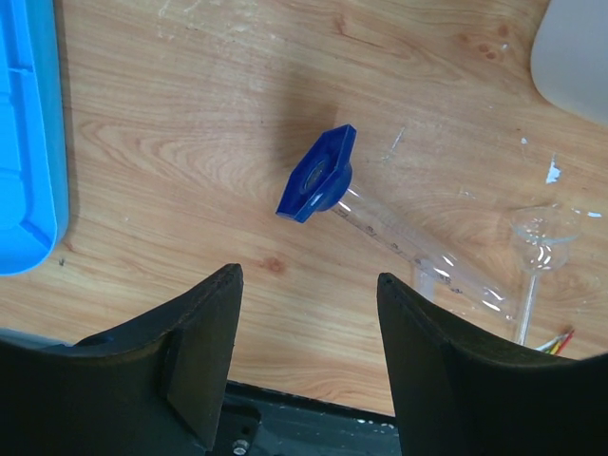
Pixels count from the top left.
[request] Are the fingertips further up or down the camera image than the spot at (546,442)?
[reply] Up.
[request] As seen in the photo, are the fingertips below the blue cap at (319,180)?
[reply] Yes.
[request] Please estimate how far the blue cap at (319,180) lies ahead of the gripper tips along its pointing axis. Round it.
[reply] Approximately 2 inches.
